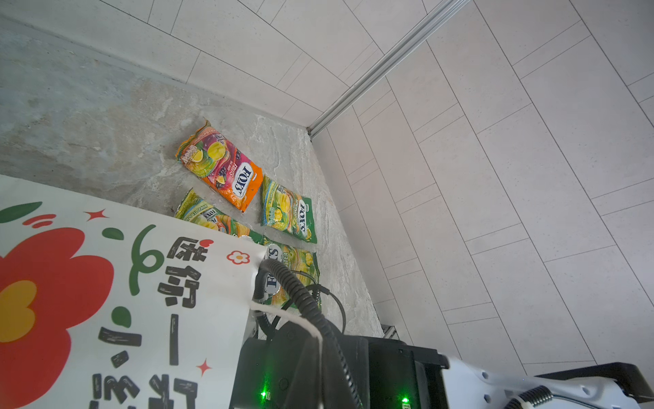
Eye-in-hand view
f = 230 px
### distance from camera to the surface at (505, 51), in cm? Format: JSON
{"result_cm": 57.6}

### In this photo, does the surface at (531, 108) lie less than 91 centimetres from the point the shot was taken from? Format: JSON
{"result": true}

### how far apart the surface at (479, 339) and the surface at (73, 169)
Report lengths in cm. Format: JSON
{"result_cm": 95.5}

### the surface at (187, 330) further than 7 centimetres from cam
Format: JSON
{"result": true}

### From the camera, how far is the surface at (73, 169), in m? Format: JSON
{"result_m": 0.313}

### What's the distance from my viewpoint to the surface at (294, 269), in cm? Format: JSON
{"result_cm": 52.8}

